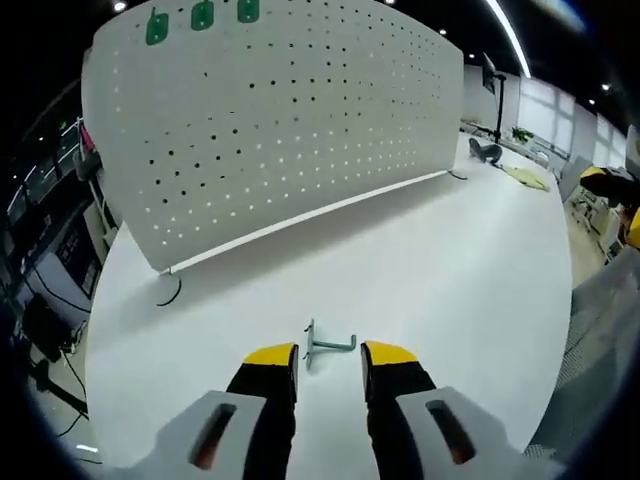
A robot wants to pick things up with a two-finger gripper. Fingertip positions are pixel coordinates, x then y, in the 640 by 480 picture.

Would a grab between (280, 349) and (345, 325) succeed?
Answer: Yes

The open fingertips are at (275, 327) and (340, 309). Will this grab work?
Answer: No

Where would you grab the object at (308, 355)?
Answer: [[293, 344], [351, 336]]

